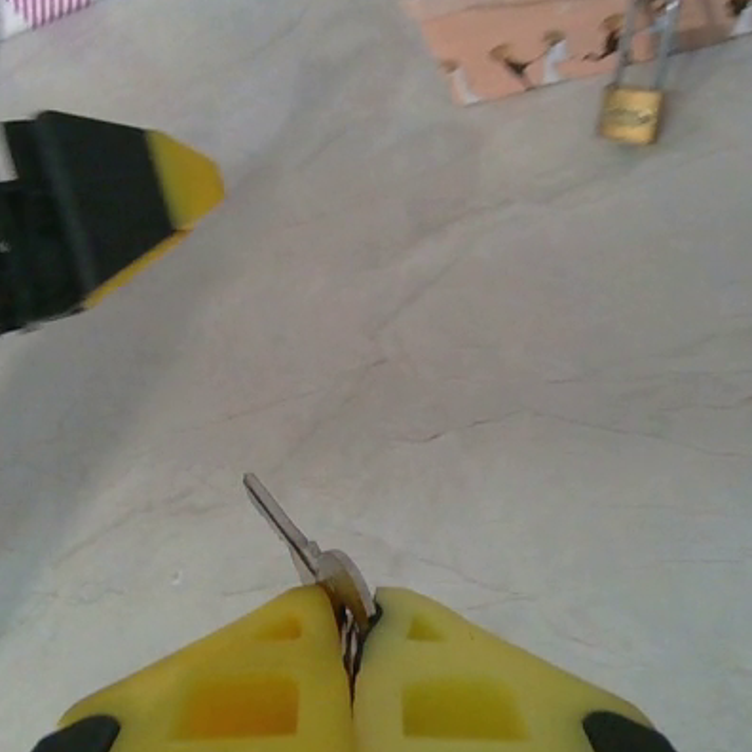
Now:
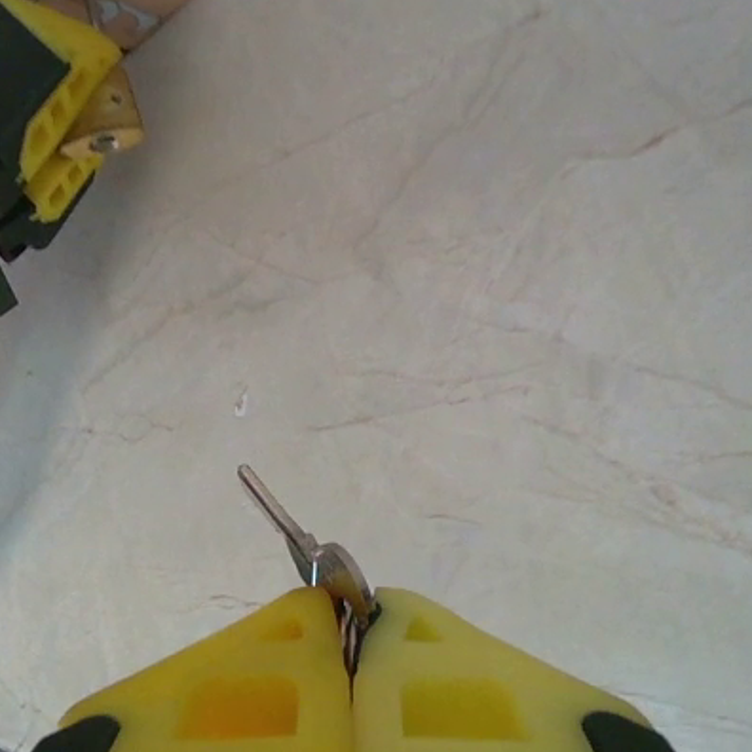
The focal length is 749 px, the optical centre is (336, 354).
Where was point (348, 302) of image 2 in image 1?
[258, 513]
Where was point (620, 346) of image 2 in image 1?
[410, 547]
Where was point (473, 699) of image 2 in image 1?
on the gripper
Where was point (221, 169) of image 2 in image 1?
[186, 421]
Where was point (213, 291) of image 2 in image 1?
[168, 499]
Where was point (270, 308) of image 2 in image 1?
[207, 513]
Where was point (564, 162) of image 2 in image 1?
[389, 442]
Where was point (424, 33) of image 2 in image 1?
[321, 360]
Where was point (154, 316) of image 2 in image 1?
[122, 513]
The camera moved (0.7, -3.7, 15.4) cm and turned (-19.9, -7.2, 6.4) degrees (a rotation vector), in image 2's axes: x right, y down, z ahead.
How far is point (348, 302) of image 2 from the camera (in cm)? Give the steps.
Same point in image 1: (258, 513)
Lens distortion: small
Without the rotation = (258, 513) rotated by (19.9, 7.2, -6.4) degrees = (357, 252)
Disparity in y = 252 - 302 = -50 px
Pixels from centre = 252 - 354 = -102 px
Depth = (focal length * move down - pixels from centre * move ahead) / disparity = (749 * (-3.7) - (-102) * 15.4) / (-50) = (-2771.3 - (-1570.8)) / (-50) = -1200.5 / (-50) = 24.0 cm
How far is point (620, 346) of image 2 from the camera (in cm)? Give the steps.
Same point in image 1: (410, 547)
Lens distortion: small
Without the rotation = (410, 547) rotated by (19.9, 7.2, -6.4) degrees = (511, 269)
Disparity in x = 511 - 620 = -109 px
Pixels from centre = 511 - 336 = 175 px
Depth = (focal length * move right - pixels from centre * move ahead) / disparity = (749 * 0.7 - 175 * 15.4) / (-109) = (524.3 - 2695) / (-109) = -2170.7 / (-109) = 19.9 cm
